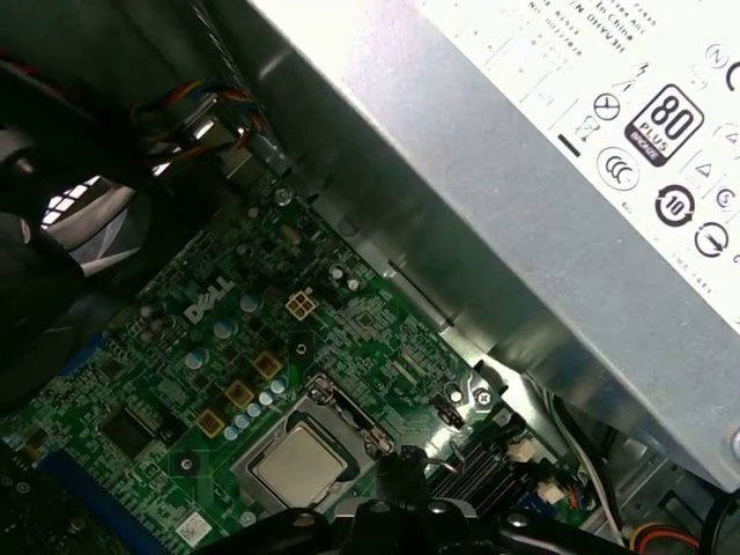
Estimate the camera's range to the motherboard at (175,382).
around 8.3 in

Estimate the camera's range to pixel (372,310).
around 8.4 in

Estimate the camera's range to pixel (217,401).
around 8.3 in

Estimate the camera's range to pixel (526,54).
around 2.9 in

